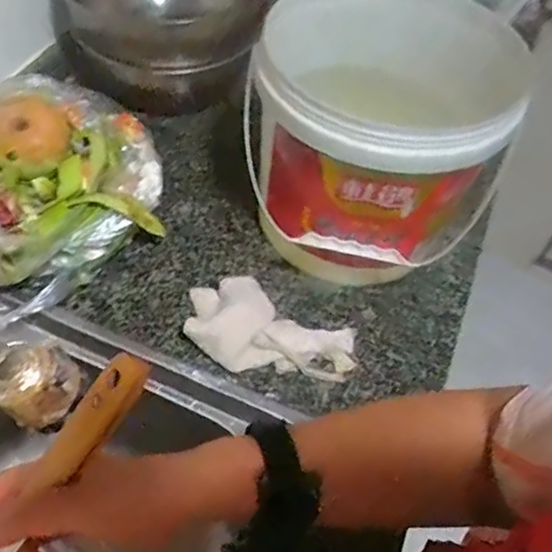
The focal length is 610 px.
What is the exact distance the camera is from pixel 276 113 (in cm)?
51.2

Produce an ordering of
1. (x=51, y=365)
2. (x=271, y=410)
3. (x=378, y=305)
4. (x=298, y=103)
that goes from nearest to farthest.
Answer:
(x=51, y=365)
(x=298, y=103)
(x=271, y=410)
(x=378, y=305)

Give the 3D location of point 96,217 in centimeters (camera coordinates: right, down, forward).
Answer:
(-17.7, -5.7, 59.7)

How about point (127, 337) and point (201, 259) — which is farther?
point (201, 259)

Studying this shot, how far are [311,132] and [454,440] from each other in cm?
25.6

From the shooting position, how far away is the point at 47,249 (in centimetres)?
59.0

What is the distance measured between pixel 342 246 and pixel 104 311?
243 millimetres

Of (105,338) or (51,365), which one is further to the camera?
(105,338)

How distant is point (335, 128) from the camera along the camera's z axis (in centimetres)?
47.9

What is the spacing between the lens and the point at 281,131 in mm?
531

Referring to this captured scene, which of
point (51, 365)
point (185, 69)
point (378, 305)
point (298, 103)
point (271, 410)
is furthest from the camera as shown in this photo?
point (185, 69)

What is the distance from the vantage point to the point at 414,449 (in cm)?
37.2

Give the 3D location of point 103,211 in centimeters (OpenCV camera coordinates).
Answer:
(-17.1, -6.4, 59.6)

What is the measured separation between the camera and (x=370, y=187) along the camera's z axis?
1.691 ft

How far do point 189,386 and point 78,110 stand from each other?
1.001 feet

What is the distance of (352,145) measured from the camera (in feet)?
1.58

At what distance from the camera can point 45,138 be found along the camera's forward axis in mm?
586

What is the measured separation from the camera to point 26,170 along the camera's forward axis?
1.908 feet

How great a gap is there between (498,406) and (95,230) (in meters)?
0.41

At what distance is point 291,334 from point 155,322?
0.13 m

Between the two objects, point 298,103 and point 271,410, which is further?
point 271,410

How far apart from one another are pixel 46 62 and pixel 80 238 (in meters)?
0.31

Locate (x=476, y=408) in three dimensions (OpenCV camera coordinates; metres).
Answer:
(0.118, 0.079, 0.369)
